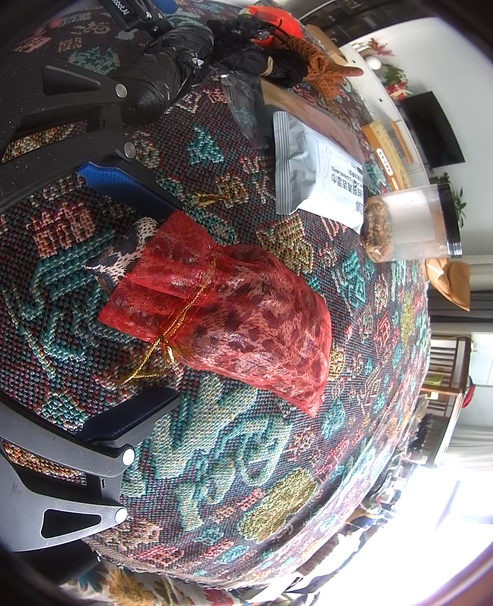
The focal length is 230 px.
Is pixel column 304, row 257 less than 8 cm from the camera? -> no
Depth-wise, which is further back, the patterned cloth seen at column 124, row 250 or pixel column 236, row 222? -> pixel column 236, row 222
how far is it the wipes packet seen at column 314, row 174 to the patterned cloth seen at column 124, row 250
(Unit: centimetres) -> 13.7
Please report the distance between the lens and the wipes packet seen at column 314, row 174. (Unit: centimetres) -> 14.3
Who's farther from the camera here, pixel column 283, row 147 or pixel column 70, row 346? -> pixel column 283, row 147
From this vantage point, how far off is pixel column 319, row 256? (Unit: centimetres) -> 18.5
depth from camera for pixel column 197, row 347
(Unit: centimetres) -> 8.4
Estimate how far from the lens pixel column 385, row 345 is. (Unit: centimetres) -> 27.3
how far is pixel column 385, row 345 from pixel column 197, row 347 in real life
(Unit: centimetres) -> 28.9
